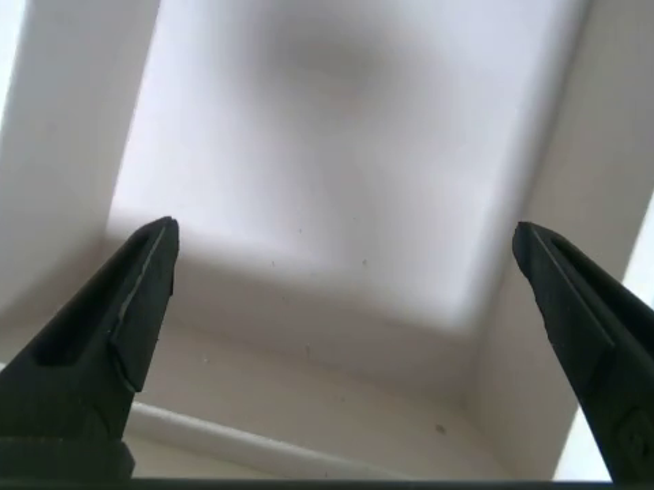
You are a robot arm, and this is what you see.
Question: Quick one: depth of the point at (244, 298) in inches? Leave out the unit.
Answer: 14.9

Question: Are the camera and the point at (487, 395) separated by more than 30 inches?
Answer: nope

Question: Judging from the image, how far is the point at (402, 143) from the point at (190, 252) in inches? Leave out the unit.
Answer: 7.7

